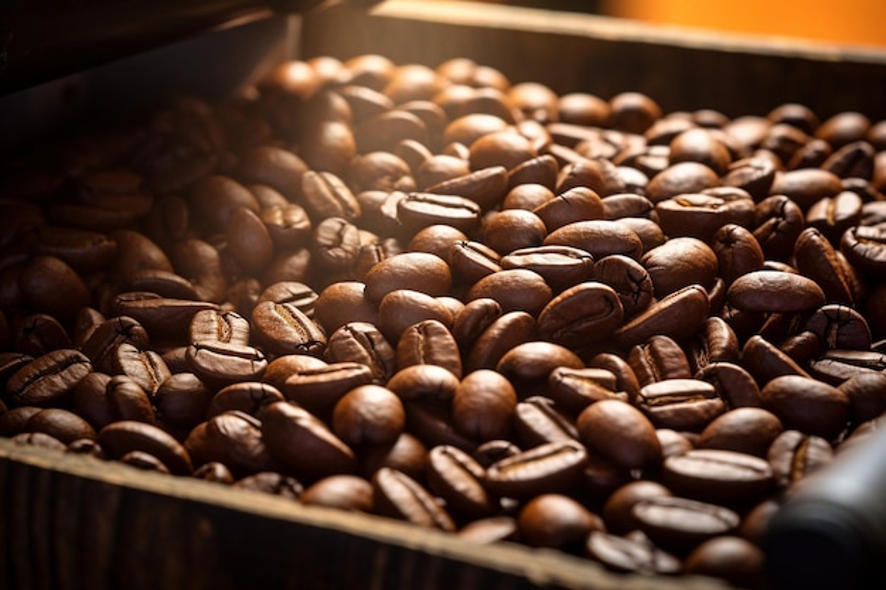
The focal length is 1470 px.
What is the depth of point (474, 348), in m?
0.177
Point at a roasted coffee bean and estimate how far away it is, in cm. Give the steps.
Pixel: (718, 476)
Endpoints: (663, 471), (772, 480)
Size in pixels = √((772 − 663)² + (480 − 471)²) = 109 px
Actual size ≈ 1.1 cm
Distance from the camera = focal length × actual size ÷ size in pixels = 1470 × 1.1 ÷ 109 = 14.8 cm
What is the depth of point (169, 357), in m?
0.184
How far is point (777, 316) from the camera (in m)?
0.188
